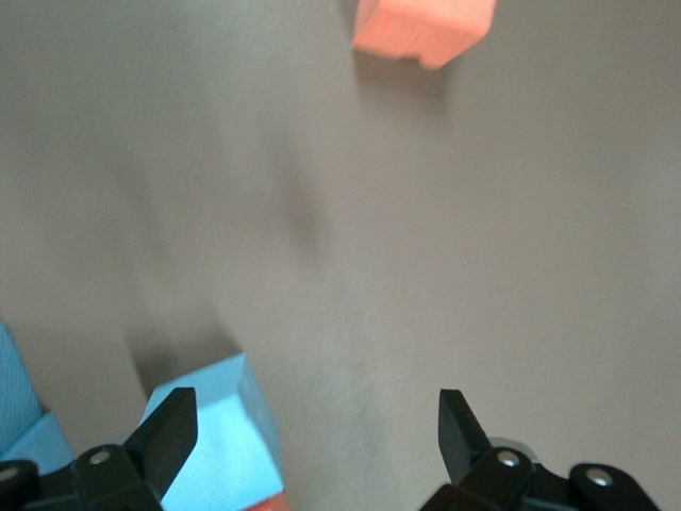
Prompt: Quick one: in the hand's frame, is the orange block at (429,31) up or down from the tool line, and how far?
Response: Up by 17.9 cm

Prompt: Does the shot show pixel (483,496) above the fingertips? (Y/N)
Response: N

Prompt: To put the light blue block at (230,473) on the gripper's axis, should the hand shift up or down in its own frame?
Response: Down

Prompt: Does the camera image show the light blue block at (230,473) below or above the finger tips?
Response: Below

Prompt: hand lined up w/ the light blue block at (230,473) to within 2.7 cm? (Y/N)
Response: N

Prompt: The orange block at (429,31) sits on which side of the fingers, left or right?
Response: Right

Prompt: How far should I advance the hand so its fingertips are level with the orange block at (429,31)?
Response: 7.1 cm

